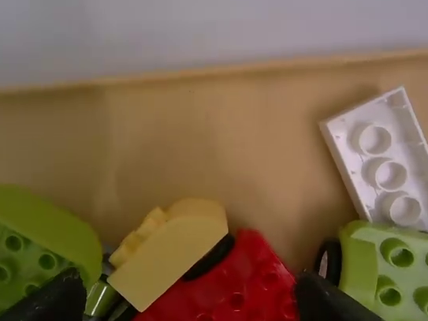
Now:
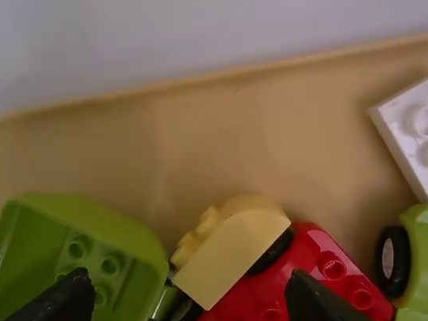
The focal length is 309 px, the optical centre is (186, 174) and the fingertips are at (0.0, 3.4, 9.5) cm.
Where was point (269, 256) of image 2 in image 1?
[207, 262]
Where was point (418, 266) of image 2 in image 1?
[345, 282]
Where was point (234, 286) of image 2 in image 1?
[169, 289]
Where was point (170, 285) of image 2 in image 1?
[107, 284]
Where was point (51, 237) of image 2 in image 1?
out of view
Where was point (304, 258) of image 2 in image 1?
[242, 265]
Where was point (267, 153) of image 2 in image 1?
[217, 157]
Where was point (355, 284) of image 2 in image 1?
[287, 295]
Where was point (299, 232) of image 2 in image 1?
[240, 239]
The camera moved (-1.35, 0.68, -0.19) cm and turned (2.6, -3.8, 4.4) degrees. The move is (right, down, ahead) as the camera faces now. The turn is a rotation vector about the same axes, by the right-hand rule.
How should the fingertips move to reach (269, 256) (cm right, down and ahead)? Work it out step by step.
Same point in image 1: (207, 262)
Lens distortion: small
With the camera's turn undone = (207, 262) rotated by (-2.6, 3.8, -4.4) degrees = (236, 275)
Disparity in x = 236 - 269 = -33 px
Pixels from centre = 236 - 186 = 50 px
Depth = (focal length * move right - pixels from centre * move ahead) / disparity = (309 * (-1.35) - 50 * (-0.19)) / (-33) = (-417.15 - (-9.5)) / (-33) = -407.65 / (-33) = 12.4 cm
Right of the camera = (x - centre x) * depth / focal length = (269 - 186) * 12.4 / 309 = 3.3 cm
Down from the camera = (y - centre y) * depth / focal length = (256 - 174) * 12.4 / 309 = 3.3 cm
From the fingertips = (right, down, depth) - fingertips = (3.3, 3.3, 12.4) - (0.0, 3.4, 9.5) = (3.3, -0.1, 2.9) cm
Between the fingers? no
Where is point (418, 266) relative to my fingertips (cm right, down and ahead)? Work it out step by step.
Same point in image 1: (345, 282)
Lens distortion: small
With the camera's turn undone = (345, 282) rotated by (-2.6, 3.8, -4.4) degrees = (384, 288)
Disparity in x = 384 - 418 = -34 px
Pixels from centre = 384 - 186 = 198 px
Depth = (focal length * move right - pixels from centre * move ahead) / disparity = (309 * (-1.35) - 198 * (-0.19)) / (-34) = (-417.15 - (-37.62)) / (-34) = -379.53 / (-34) = 11.2 cm
Right of the camera = (x - centre x) * depth / focal length = (418 - 186) * 11.2 / 309 = 8.4 cm
Down from the camera = (y - centre y) * depth / focal length = (266 - 174) * 11.2 / 309 = 3.3 cm
From the fingertips = (right, down, depth) - fingertips = (8.4, 3.3, 11.2) - (0.0, 3.4, 9.5) = (8.4, -0.1, 1.7) cm
Between the fingers? no
